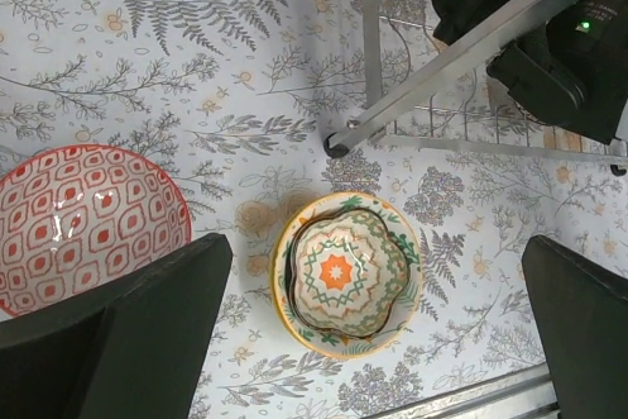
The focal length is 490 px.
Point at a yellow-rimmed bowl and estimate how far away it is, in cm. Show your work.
Pixel: (335, 346)
Edges: (346, 193), (346, 358)
Apparent size = 358 − 193 = 165 px
Real size ≈ 12.2 cm
Distance = focal length × real size ÷ apparent size = 490 × 12.2 ÷ 165 = 36.2 cm
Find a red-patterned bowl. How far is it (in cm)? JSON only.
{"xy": [85, 213], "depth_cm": 34.5}
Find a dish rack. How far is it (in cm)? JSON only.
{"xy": [475, 122], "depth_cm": 53.5}
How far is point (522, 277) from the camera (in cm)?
52.5
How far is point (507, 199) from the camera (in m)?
0.54
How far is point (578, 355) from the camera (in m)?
0.11
